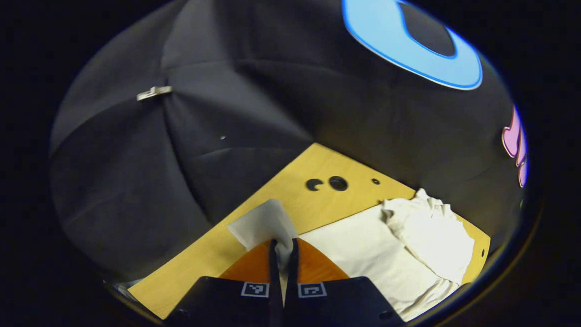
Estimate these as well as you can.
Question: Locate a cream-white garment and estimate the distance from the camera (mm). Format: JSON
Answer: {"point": [410, 244], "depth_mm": 252}

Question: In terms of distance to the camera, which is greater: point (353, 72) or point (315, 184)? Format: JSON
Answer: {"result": "point (315, 184)"}

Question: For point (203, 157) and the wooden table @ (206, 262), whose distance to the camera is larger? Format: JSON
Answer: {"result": "point (203, 157)"}

